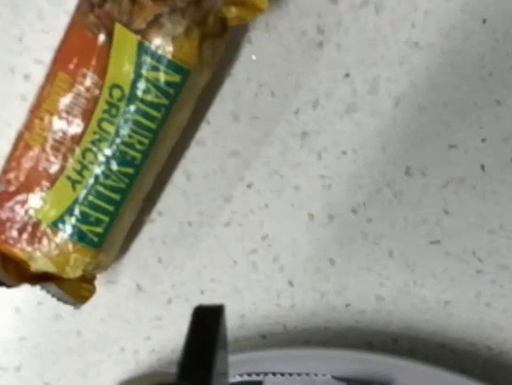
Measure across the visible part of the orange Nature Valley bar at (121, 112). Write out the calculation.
Actual span ≈ 4.3 cm
Edge pixels: (47, 72), (177, 142)
Span in the image = √((177 - 47)² + (142 - 72)²) = 148 px
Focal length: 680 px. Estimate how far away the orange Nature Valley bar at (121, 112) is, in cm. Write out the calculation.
Distance = focal length · actual span / span in the image = 680 · 4.3 / 148 = 19.8 cm
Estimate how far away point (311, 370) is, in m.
0.247
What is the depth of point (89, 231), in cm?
21.7
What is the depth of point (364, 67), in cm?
21.3
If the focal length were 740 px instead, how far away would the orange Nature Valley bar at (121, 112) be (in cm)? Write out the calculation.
Distance = focal length · actual span / span in the image = 740 · 4.3 / 148 = 21.5 cm
